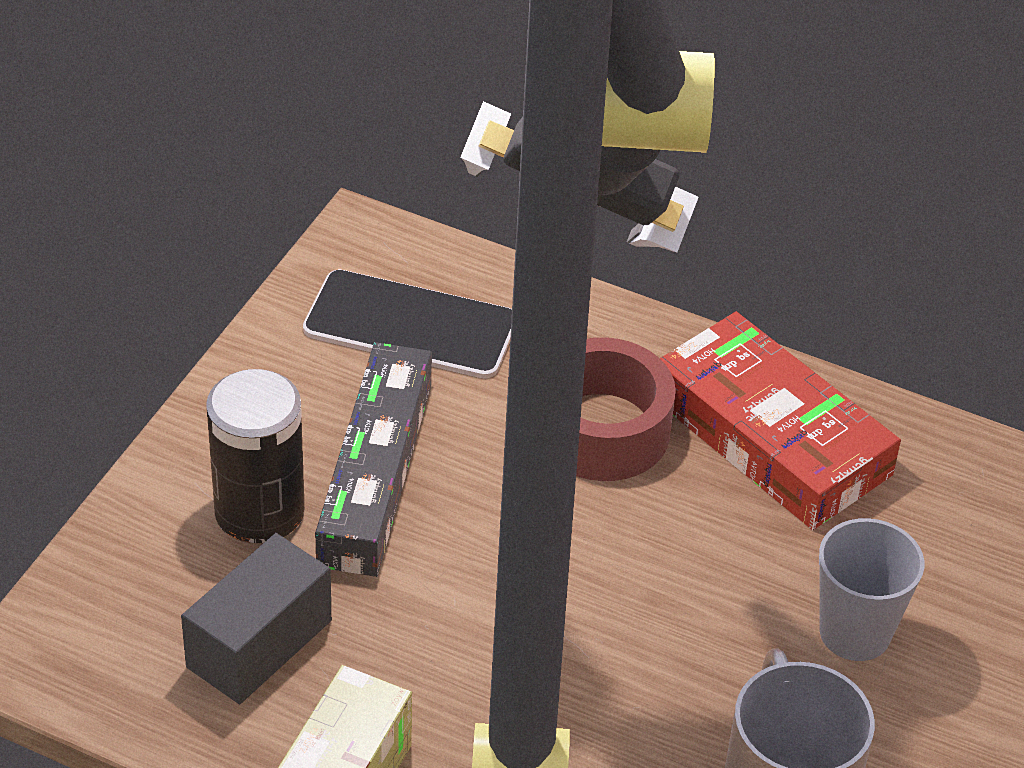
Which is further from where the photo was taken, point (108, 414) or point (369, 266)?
point (108, 414)

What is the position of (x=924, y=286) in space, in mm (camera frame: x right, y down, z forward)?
(556, -131, 3288)

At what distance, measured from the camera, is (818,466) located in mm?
1795

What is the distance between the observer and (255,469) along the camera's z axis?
171.4cm

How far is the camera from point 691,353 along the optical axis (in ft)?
6.139

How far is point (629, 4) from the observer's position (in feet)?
4.093

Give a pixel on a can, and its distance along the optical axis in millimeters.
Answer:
[256, 455], 1704 millimeters

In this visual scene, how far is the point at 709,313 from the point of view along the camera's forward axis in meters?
3.236

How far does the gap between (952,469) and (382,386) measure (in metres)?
0.437

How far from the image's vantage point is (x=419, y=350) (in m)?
1.865

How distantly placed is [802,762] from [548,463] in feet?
1.309

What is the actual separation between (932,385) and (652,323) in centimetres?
128.3

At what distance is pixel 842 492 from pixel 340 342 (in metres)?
0.412

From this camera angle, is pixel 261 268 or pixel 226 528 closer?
pixel 226 528

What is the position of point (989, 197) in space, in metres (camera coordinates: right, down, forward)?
(0.669, -0.261, 3.419)

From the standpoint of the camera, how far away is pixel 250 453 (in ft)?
5.583

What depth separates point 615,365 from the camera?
1870 millimetres

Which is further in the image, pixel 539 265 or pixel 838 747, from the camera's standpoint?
pixel 838 747
